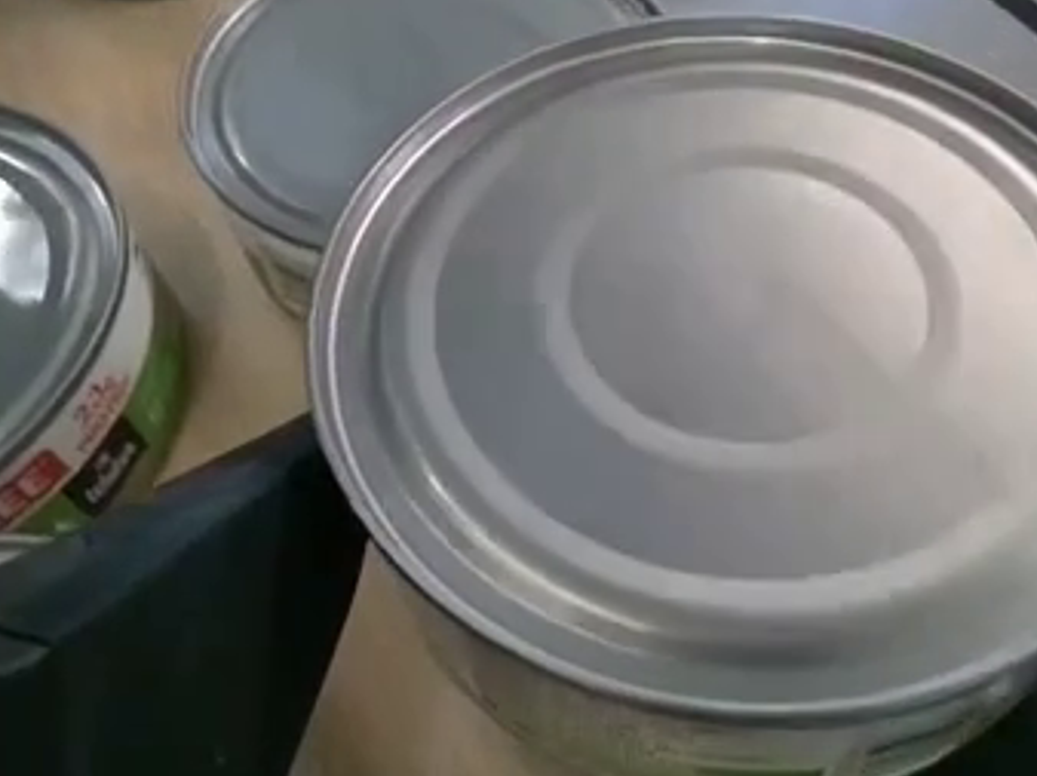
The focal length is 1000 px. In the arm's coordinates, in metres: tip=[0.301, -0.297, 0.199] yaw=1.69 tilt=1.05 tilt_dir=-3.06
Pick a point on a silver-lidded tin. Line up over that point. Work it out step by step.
Silver-lidded tin: pixel (756, 341)
Where the gripper would land: (753, 438)
Offset right in the image: about -0.002 m
Offset up in the image: about 0.000 m
Image right, in the arm's axes = (cos(yaw), sin(yaw)) = (cos(1.69), sin(1.69)) = (-0.119, 0.993)
Image up, in the arm's axes = (-sin(yaw), cos(yaw)) = (-0.993, -0.119)
Move = offset right * image right + offset up * image up = -0.002 * (-0.119, 0.993) + 0.000 * (-0.993, -0.119) = (0.000, -0.002) m
Goal = tip + move = (0.301, -0.297) + (0.000, -0.002) = (0.301, -0.299) m
Length of the move = sqrt(0.000^2 + (-0.002)^2) = 0.002 m
Lined up already (within 0.02 m)? 0.002 < 0.02, so yes
